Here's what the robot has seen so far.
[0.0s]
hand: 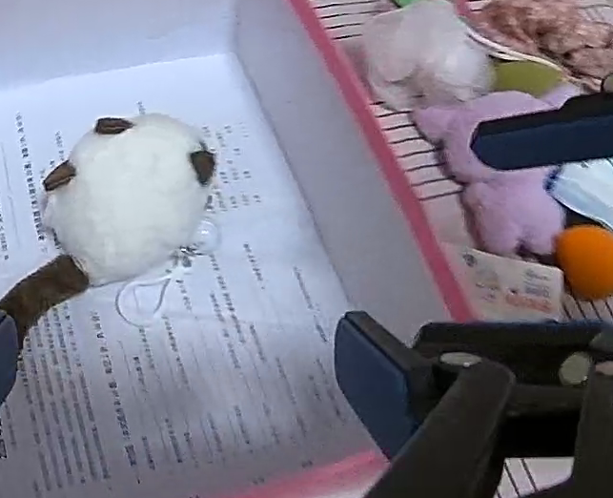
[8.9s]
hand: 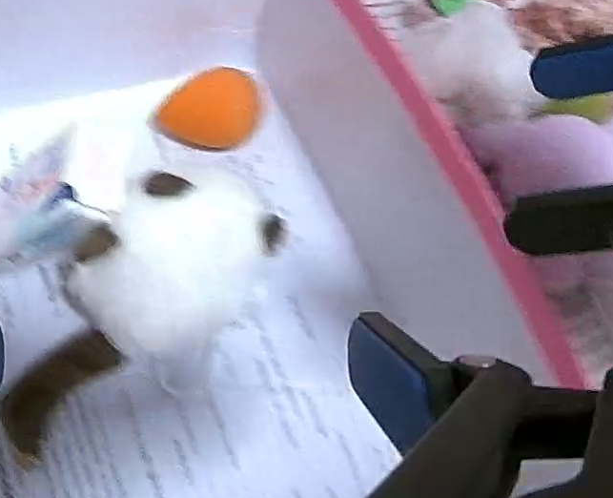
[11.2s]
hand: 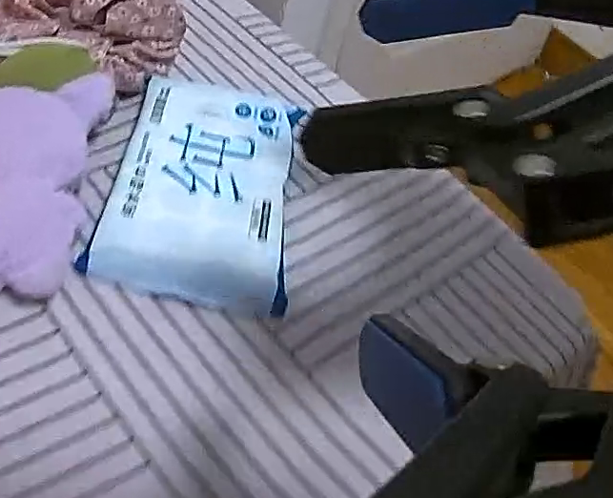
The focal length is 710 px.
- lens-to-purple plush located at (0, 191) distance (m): 0.255
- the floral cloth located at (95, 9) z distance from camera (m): 0.328
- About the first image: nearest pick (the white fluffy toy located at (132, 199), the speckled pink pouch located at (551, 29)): white fluffy toy
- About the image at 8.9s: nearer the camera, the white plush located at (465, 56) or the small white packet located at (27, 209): small white packet
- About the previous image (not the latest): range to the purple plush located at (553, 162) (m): 0.362
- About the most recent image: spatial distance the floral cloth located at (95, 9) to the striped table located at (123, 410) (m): 0.201
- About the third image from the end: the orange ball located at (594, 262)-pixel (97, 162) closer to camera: pixel (97, 162)
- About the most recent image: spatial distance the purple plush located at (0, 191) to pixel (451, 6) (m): 0.178
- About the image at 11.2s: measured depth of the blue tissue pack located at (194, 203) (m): 0.295
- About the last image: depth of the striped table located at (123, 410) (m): 0.245
